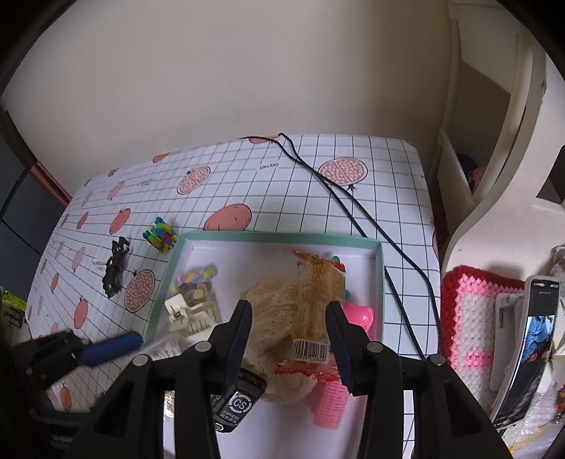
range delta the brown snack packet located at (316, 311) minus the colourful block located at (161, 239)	-11.4 cm
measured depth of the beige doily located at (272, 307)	16.2 cm
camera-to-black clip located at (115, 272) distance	26.4 cm
